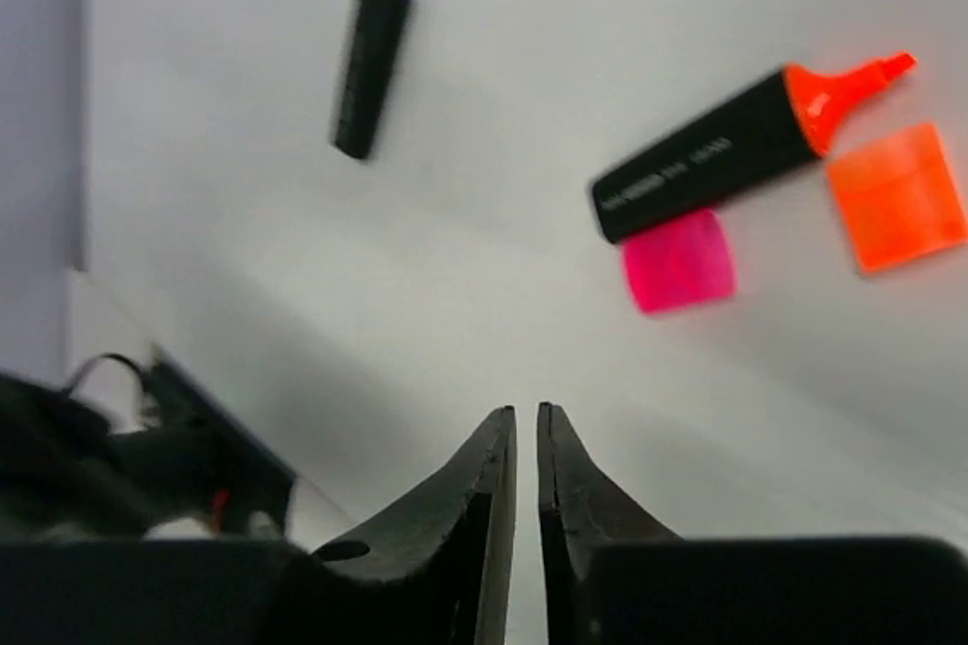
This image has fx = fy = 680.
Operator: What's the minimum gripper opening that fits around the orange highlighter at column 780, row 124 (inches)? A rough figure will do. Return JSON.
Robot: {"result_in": 1}
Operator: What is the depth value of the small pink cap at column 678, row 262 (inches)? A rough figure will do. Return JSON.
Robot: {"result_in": 8}
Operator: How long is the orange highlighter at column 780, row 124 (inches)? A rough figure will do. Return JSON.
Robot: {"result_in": 4}
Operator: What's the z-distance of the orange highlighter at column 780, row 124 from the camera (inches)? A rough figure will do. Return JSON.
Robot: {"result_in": 7}
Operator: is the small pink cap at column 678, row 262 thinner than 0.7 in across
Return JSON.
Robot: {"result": false}
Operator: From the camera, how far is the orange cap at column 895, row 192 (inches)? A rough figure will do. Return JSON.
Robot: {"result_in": 7}
